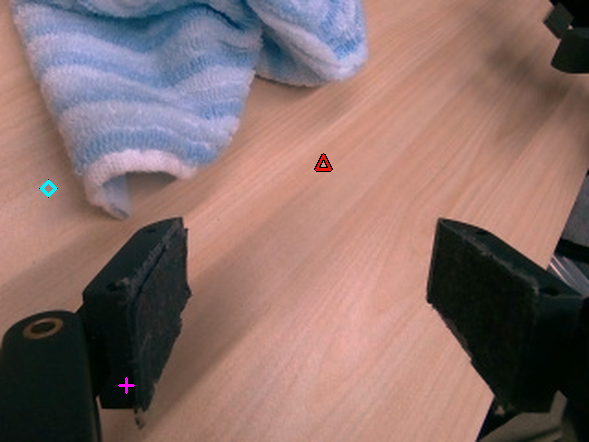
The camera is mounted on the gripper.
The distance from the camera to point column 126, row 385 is 7.0 centimetres.
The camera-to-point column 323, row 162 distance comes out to 18.6 centimetres.
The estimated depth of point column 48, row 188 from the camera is 12.9 centimetres.
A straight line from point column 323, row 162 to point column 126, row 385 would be 13.6 centimetres long.
